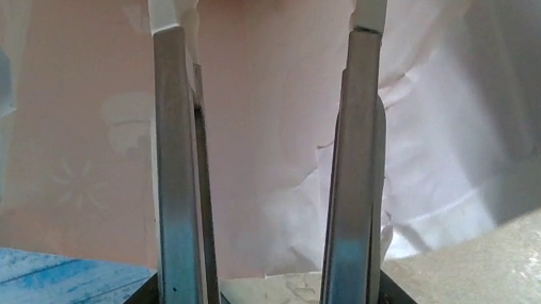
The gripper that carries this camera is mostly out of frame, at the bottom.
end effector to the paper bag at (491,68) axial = 9cm.
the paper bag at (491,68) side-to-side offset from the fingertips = Right: 9cm.
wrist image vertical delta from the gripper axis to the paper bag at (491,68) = Up: 2cm.
